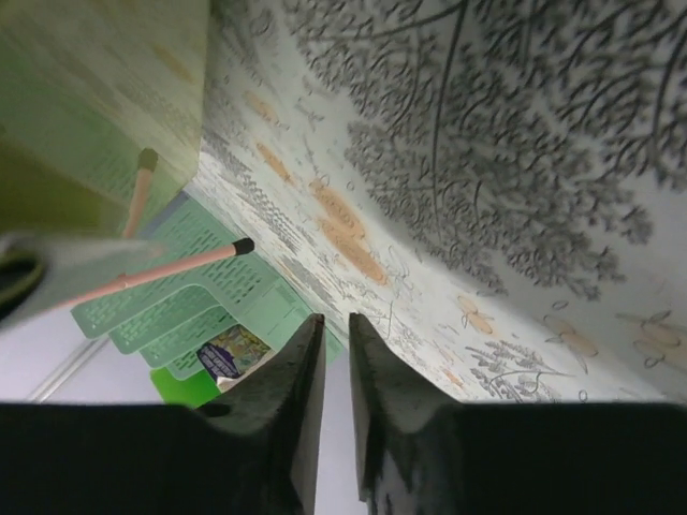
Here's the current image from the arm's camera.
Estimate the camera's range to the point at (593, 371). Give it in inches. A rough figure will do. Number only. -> 5
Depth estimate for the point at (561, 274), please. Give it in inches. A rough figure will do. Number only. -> 4
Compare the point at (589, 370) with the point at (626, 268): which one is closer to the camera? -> point at (626, 268)
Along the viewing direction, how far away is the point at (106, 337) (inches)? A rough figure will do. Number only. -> 40
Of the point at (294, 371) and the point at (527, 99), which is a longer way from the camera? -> point at (294, 371)
